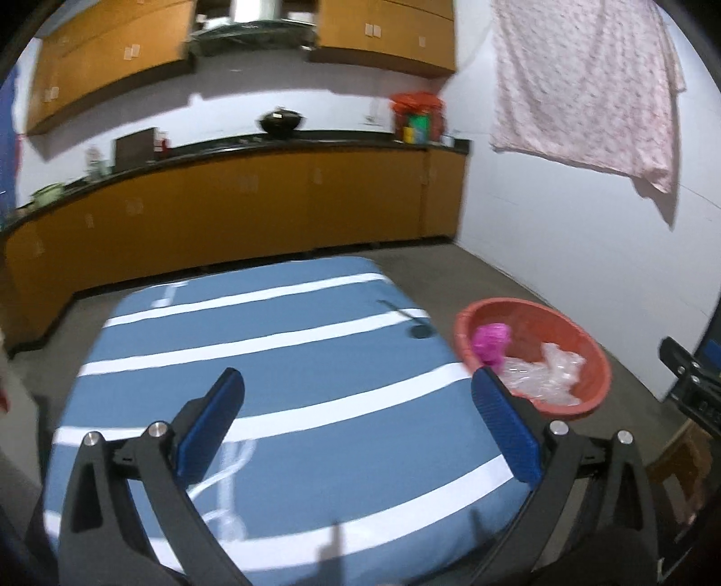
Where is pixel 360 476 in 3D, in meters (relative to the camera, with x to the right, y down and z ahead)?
(0.000, 0.154, 0.200)

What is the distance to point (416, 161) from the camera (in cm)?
170.7

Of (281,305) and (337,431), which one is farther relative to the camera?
(281,305)

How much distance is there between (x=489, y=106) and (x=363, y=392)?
2052 mm

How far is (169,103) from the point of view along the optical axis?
4.318 ft

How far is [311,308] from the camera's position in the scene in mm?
426

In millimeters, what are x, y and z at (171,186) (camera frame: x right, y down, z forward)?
(-1099, -632, 1245)

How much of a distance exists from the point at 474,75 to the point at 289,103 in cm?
143.0

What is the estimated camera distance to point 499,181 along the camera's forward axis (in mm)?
1592

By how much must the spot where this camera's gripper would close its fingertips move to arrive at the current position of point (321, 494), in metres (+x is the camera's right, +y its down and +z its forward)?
(-0.032, 0.128, 0.052)

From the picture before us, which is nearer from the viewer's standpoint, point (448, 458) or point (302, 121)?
point (448, 458)

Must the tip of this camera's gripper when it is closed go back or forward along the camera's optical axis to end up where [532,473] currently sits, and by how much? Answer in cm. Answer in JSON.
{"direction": "back", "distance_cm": 7.4}

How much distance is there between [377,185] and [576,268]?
1.323 meters

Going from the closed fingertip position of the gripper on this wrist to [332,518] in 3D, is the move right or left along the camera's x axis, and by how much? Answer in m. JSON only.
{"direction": "left", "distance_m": 0.022}

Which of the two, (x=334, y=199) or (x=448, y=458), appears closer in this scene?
(x=448, y=458)

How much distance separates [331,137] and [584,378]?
7.157ft

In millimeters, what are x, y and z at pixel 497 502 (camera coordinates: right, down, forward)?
(116, 176, 165)

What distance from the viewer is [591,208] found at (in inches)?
39.32

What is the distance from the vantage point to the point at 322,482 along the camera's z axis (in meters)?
0.194

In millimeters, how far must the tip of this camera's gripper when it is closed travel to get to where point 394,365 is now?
202

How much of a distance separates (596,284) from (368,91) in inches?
84.13

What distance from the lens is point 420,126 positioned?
1.864m

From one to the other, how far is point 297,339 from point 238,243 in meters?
1.442

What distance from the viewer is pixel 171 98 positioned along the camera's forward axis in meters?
1.302

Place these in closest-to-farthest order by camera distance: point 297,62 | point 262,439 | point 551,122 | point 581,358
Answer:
point 262,439
point 581,358
point 551,122
point 297,62

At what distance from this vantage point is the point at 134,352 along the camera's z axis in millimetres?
304

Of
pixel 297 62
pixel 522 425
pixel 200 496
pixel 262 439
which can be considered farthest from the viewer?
pixel 297 62
